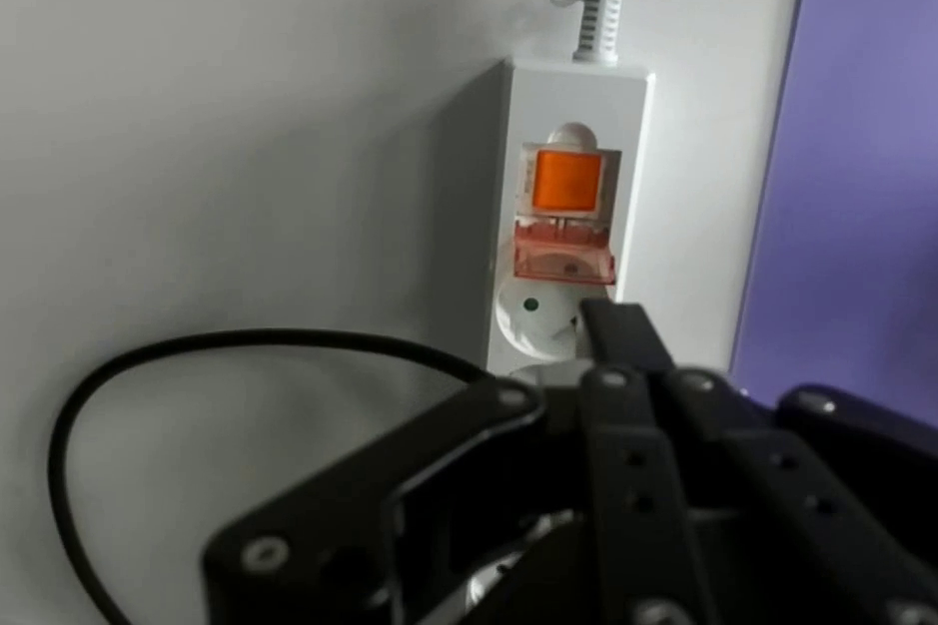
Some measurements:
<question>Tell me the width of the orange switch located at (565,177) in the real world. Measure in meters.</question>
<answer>I'd say 0.022 m.</answer>
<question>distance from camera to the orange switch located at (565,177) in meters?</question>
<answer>It's roughly 0.250 m from the lens.</answer>
